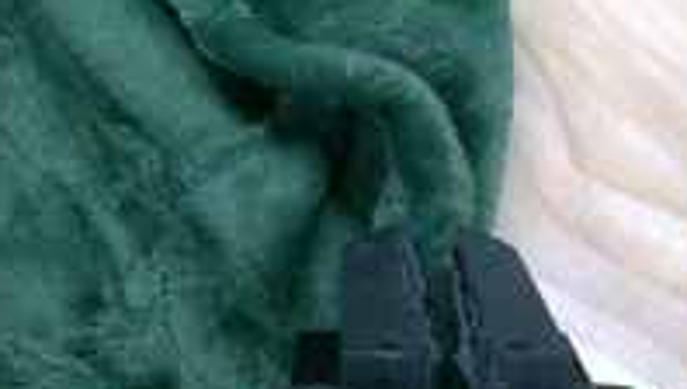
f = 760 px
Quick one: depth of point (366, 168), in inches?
4.6
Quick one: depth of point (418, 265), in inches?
3.9
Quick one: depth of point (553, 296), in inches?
5.2
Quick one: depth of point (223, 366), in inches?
3.7
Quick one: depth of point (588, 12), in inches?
6.2
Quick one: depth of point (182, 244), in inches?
4.3
